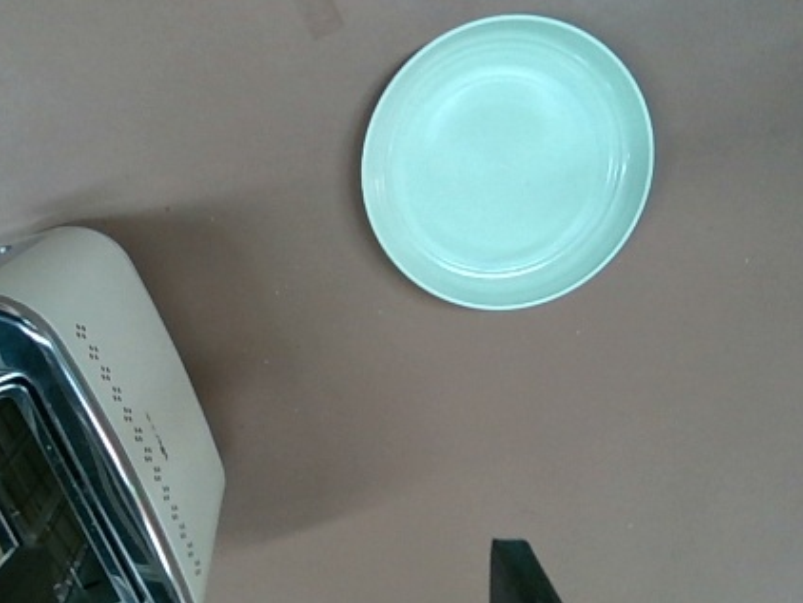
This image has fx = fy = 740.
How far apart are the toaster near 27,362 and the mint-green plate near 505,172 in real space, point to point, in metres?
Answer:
About 0.334 m apart.
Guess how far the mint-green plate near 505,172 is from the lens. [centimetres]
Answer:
Somewhere near 51.5 cm.
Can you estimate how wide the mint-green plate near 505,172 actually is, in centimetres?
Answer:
I'd say 20.0 cm.
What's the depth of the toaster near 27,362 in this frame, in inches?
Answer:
Somewhere near 13.9 in.
